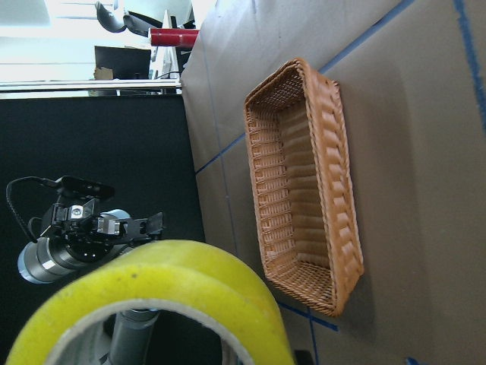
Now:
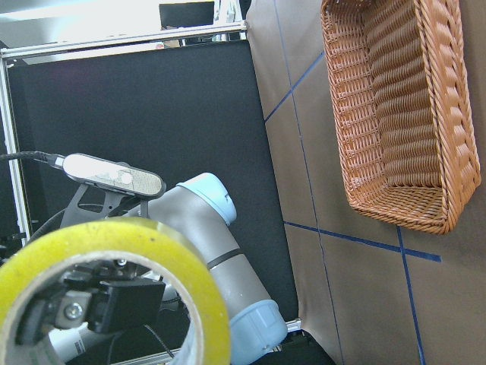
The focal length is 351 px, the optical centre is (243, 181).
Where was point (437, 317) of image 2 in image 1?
out of view
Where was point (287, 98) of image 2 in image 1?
[216, 159]
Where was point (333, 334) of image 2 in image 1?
out of view
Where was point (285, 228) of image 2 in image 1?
hidden
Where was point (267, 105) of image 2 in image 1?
[198, 159]
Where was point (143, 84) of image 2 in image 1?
[73, 130]
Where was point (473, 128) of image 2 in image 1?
[357, 227]
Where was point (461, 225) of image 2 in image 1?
[350, 304]
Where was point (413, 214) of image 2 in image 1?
[314, 294]
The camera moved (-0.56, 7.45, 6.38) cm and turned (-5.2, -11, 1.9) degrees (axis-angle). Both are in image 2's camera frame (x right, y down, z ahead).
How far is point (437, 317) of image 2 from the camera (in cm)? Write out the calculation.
Same point in image 1: out of view, so can't triangulate
Estimated depth ~ 51.3 cm
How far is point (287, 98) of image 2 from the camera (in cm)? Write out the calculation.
Same point in image 1: (216, 159)
Lens distortion: small
With the camera's turn undone = (216, 159) rotated by (5.2, 11, -1.9) degrees = (282, 126)
Shift in y = 126 - 98 = 28 px
Pixels from centre = 126 - 181 = -55 px
Depth = (focal length * move down - pixels from centre * move ahead) / shift = (351 * 7.45 - (-55) * 6.38) / 28 = (2614.95 - (-350.9)) / 28 = 2965.85 / 28 = 105.9 cm
